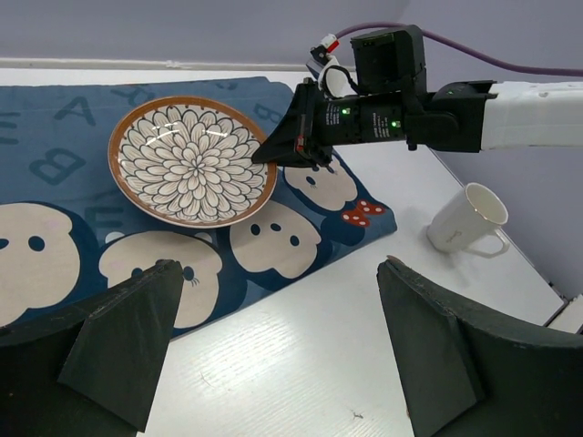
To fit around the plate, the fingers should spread 17 cm.
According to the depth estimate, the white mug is 55 cm from the camera.
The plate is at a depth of 46 cm.
